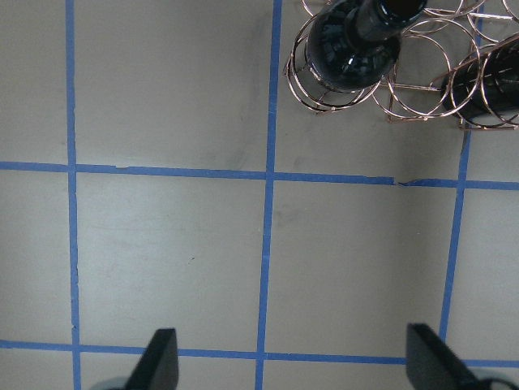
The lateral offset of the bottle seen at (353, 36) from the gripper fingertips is 5 centimetres to the right.
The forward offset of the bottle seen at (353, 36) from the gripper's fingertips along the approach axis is 11 centimetres.
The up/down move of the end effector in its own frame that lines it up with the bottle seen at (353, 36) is 16 centimetres up.
